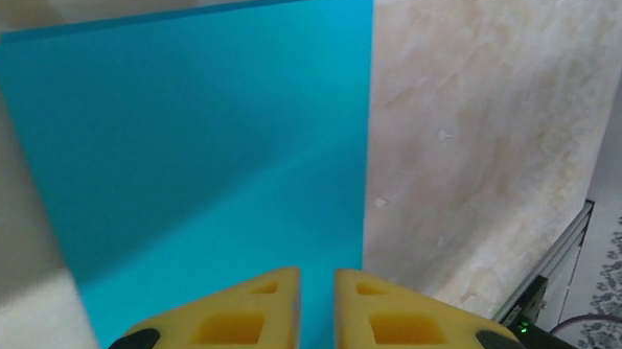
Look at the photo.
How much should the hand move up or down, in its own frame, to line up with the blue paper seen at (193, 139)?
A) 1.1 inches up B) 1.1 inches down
A)
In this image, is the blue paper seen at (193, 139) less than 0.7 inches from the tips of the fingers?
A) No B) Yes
A)
